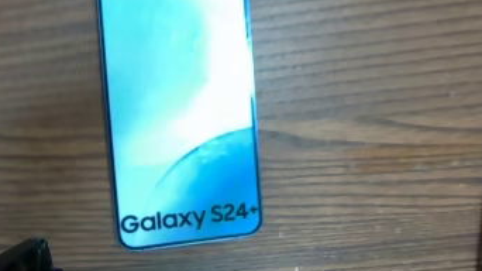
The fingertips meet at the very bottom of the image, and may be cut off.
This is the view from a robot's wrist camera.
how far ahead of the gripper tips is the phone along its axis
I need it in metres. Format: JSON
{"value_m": 0.150}
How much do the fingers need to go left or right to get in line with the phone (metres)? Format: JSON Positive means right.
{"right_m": -0.041}
